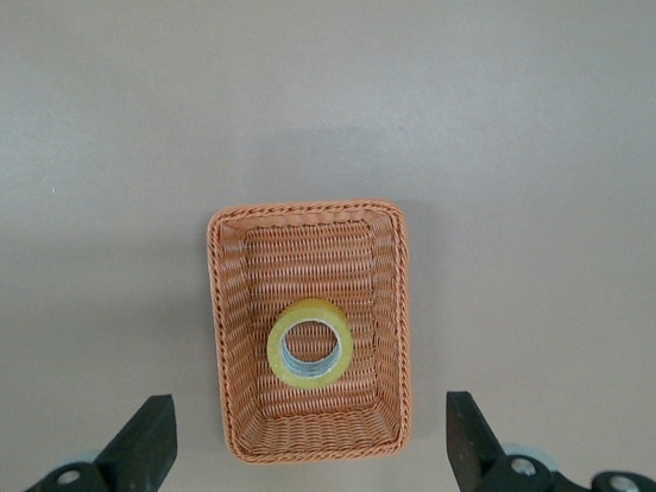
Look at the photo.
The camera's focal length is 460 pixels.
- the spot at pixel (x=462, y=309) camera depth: 64 centimetres
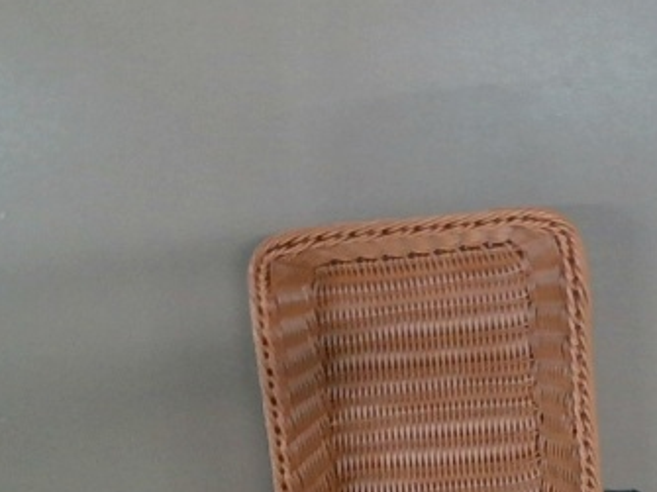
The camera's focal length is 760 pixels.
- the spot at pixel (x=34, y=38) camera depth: 63 centimetres
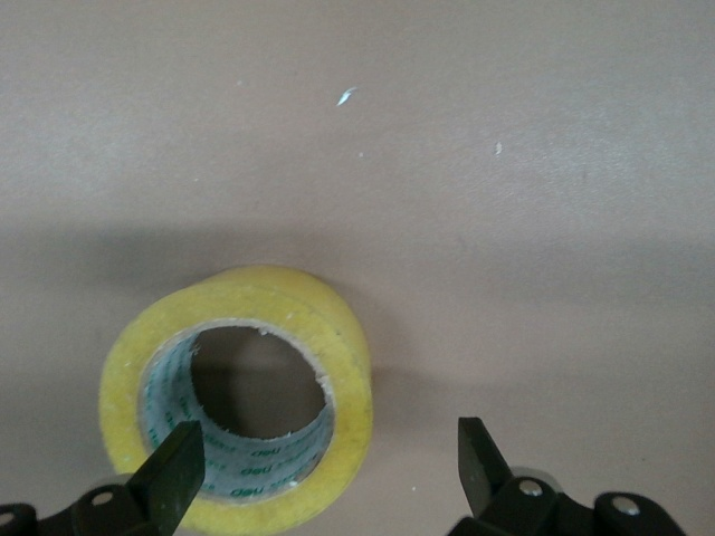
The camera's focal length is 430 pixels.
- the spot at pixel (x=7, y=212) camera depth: 21 centimetres
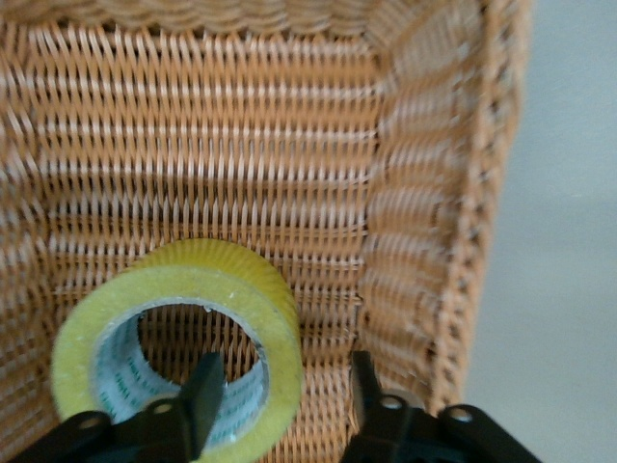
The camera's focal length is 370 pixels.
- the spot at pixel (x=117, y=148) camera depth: 18 centimetres
